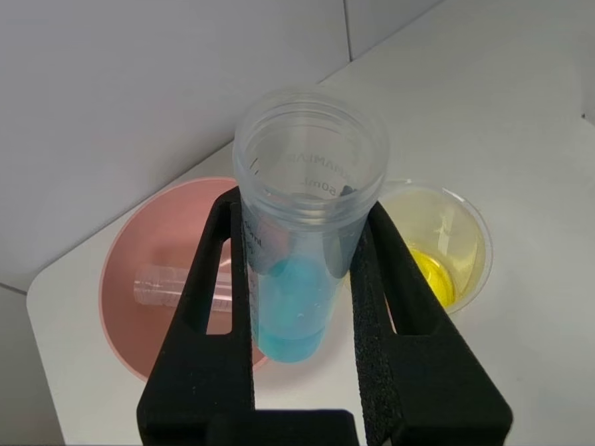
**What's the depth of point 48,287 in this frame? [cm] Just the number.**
39.2

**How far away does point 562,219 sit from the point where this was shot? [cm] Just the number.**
34.1

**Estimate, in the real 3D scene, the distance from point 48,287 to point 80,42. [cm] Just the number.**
24.4

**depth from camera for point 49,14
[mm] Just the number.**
237

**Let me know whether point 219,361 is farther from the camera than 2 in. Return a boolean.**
True

